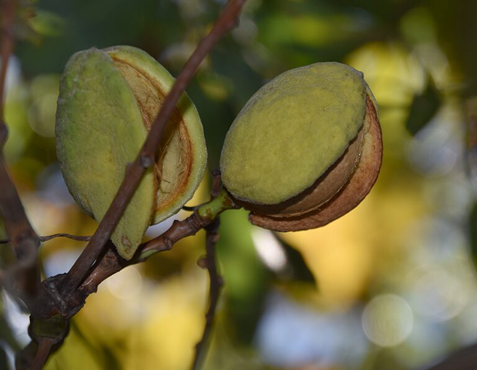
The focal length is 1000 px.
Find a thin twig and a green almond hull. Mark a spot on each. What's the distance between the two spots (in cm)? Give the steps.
Thin twig: at (153, 245), depth ≈ 20.3 cm
Green almond hull: at (113, 141), depth ≈ 19.4 cm
Difference across the image ≈ 2.2 cm
Depth difference = 20.3 - 19.4 = 0.9 cm
Straight-line distance = √(difference across the image² + depth difference²) = √(2.2² + 0.9²) = 2.4 cm
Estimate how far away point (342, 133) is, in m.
0.198
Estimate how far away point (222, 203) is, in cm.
21.1
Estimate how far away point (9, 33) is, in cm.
16.0
